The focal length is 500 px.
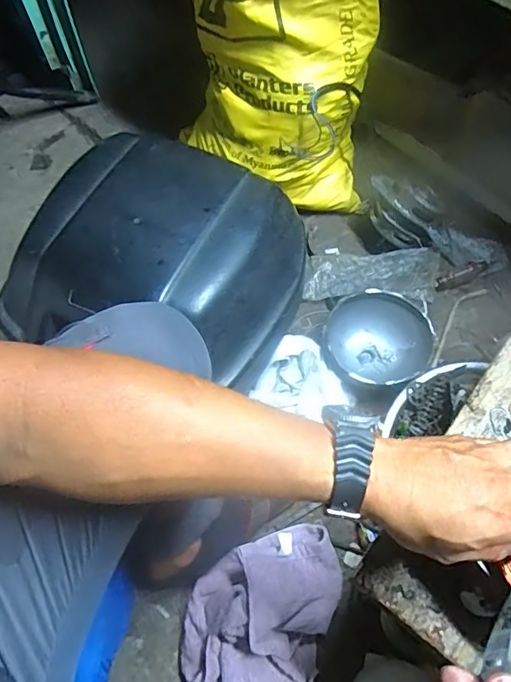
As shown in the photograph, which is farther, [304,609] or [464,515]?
[304,609]

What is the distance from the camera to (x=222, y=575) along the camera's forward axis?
72.9 cm

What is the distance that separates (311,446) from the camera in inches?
12.91

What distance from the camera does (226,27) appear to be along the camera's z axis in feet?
2.506

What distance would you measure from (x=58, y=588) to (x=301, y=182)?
0.755 m

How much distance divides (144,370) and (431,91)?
2.740 feet

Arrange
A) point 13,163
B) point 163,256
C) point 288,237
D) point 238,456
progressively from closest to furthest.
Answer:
point 238,456 → point 163,256 → point 288,237 → point 13,163

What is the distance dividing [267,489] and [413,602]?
0.729 ft

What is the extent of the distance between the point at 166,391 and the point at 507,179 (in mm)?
831

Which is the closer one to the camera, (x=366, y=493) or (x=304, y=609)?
(x=366, y=493)

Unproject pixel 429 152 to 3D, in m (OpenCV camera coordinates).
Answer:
(0.330, -0.354, 0.932)

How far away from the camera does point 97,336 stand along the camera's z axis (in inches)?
15.32

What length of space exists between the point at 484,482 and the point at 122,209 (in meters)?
0.531

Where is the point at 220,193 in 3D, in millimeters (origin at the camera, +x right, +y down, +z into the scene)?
(-44, -194, 664)

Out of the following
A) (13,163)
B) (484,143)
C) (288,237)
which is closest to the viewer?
(288,237)

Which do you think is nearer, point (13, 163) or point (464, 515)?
point (464, 515)

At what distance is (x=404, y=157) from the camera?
97.2 cm

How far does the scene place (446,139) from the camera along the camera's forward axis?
89.9 centimetres

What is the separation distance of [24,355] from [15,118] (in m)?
1.122

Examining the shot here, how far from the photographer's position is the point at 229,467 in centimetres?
31.9

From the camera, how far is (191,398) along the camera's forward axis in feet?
1.066

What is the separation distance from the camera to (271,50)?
0.767 m

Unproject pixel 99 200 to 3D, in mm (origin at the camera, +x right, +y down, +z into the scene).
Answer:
(-203, -183, 669)
